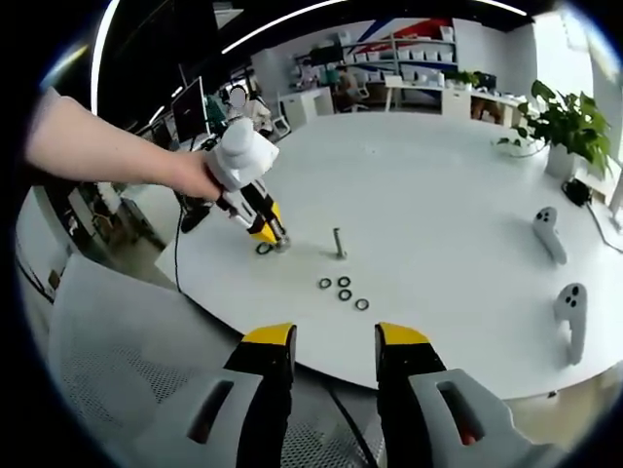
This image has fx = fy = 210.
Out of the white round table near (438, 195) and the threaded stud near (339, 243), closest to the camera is the threaded stud.
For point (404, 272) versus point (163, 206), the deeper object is point (163, 206).
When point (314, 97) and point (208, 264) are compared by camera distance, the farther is point (314, 97).
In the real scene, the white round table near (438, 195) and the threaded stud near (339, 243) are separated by 10.0 inches, point to point.
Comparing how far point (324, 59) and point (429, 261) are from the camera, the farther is point (324, 59).
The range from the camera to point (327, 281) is 12.0 inches.
